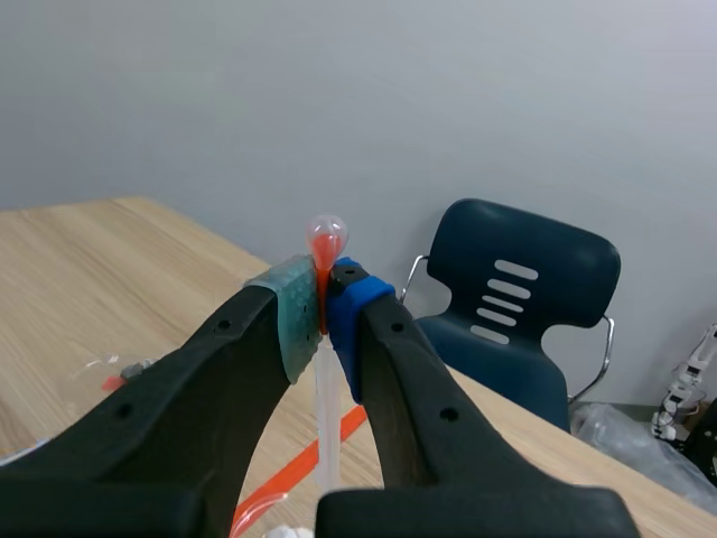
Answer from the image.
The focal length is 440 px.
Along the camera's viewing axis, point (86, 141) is 106.5 centimeters out.
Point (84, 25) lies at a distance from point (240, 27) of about 33.6 centimeters.
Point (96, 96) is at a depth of 101.5 centimeters.
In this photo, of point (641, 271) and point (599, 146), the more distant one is point (641, 271).
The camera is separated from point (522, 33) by 97.3 centimeters.
